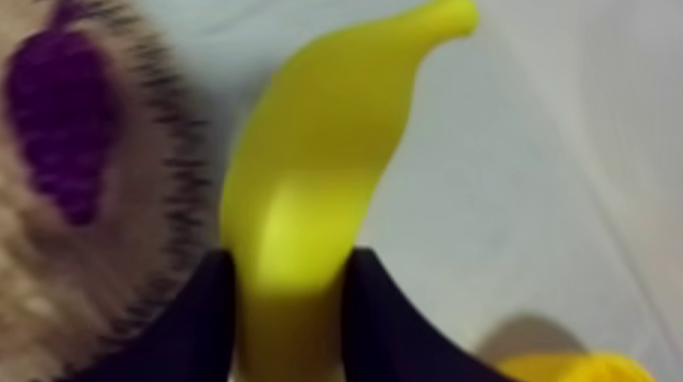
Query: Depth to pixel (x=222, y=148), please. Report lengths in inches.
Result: 13.9 inches.
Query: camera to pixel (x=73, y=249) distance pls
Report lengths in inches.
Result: 12.4 inches.
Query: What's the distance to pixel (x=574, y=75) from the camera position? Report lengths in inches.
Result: 16.6 inches.
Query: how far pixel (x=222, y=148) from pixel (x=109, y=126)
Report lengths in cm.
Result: 7.6 centimeters.
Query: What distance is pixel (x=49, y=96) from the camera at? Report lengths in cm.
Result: 27.5 centimeters.
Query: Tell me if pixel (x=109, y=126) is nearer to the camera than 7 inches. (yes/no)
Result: No.
